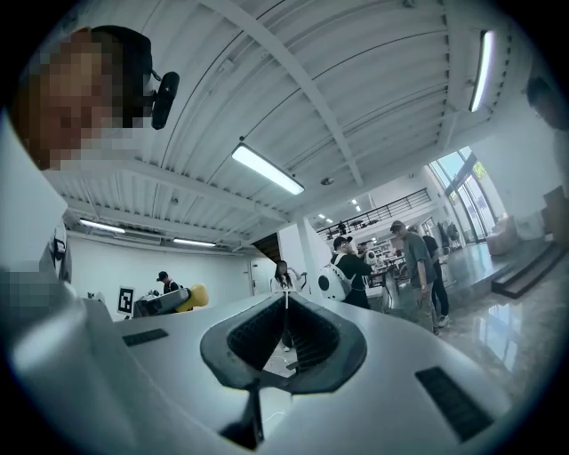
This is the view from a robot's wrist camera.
[request] What distance separates the spot at pixel [304, 106] from the camera in meters?
[reply] 1.1 m
[request] What distance separates the spot at pixel [286, 212] from the camera in meters?
[reply] 3.4 m
[request] What distance separates the spot at pixel [293, 115] from the camera in meters?
[reply] 1.2 m
[request] What distance separates the spot at pixel [209, 156] from the camera in meters?
[reply] 1.5 m
[request] What distance separates the spot at pixel [220, 195] from the camera in meters?
[reply] 2.1 m
[request] What distance separates the spot at pixel [198, 153] from the camera in meters?
[reply] 1.4 m
[request] What's the as-the-crow-flies distance from the spot at pixel [304, 106] to the spot at pixel [198, 153] in meters?
[reply] 1.3 m
